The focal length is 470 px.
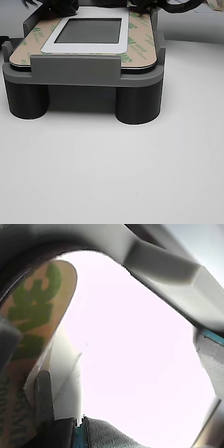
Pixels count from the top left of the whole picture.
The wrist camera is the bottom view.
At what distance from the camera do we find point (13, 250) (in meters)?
0.100

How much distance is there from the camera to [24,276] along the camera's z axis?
97 mm

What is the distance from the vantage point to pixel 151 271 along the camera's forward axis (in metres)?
0.125

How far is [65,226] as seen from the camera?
0.107 meters

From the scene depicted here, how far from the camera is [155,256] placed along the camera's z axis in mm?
126

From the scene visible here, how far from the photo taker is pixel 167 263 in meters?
0.123

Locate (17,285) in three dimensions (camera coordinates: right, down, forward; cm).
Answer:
(-2.0, -1.1, 9.6)

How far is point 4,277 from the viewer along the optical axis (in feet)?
0.321

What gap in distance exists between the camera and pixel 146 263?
0.126m

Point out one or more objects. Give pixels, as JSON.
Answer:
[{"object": "protective film", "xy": [36, 346]}]
